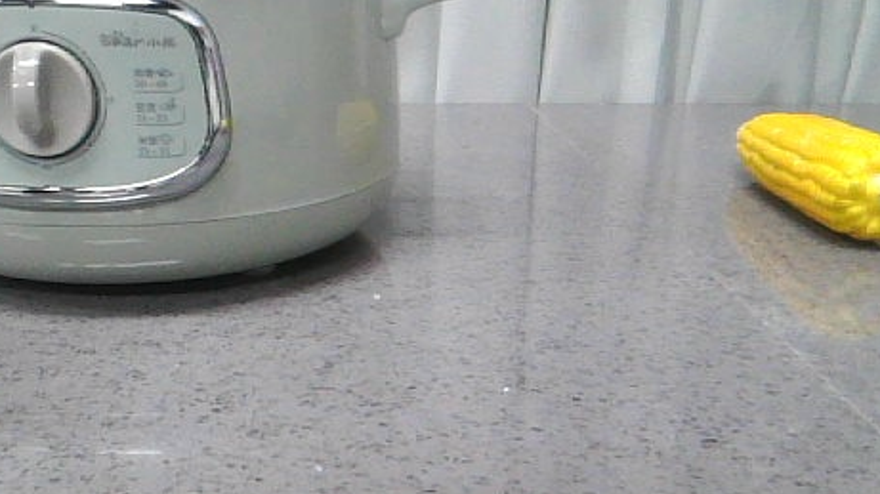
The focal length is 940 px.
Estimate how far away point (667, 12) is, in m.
0.82
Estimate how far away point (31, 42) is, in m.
0.32
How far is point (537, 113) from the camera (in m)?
0.83
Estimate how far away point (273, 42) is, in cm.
34.8
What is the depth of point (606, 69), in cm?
83.3
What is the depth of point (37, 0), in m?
0.32
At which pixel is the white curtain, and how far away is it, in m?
(560, 6), 0.801 m
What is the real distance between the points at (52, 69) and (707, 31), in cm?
66.7
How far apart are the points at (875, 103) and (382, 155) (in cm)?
63.4
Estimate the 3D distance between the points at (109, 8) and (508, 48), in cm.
56.1
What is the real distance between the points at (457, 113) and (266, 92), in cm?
51.5
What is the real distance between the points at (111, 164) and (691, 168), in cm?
66.4
